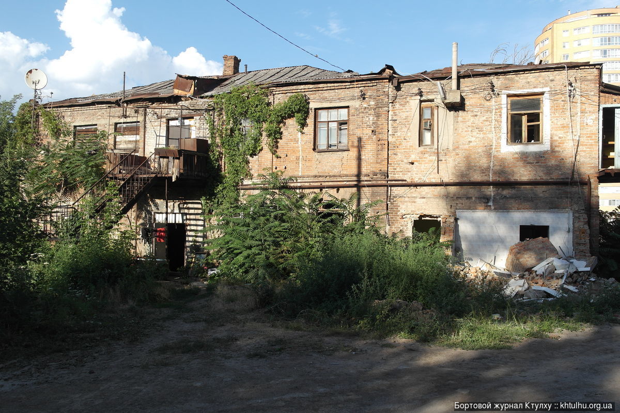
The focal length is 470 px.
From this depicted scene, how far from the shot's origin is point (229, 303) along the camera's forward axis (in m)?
11.7

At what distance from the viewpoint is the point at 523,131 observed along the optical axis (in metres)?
14.2

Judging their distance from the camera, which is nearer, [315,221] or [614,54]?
[315,221]

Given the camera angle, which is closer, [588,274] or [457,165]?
[588,274]

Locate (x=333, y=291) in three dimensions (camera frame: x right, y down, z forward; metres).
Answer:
(0.50, 1.81, 10.11)

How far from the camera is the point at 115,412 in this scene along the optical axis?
211 inches

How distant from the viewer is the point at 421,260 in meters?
10.8

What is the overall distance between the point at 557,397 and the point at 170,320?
7.78 metres

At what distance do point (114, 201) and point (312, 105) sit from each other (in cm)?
726

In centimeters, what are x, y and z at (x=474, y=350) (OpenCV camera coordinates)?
(260, 229, 753)

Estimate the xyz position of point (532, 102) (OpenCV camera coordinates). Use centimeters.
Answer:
(664, -311, 1417)

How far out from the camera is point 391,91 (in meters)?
15.5

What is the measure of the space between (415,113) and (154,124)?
9680 millimetres

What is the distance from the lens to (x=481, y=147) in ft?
47.7

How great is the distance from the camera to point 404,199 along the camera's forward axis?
15.2 meters

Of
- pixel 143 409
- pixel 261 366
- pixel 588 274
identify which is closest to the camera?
pixel 143 409

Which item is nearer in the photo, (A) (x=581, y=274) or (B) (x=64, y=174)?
(A) (x=581, y=274)

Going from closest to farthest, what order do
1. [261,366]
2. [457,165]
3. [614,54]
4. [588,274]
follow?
[261,366] < [588,274] < [457,165] < [614,54]

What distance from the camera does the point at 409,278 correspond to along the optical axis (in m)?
10.3

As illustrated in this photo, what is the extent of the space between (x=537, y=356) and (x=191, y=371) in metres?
5.13

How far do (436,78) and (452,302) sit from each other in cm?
825

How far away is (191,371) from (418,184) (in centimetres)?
1013

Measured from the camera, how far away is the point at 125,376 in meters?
6.62
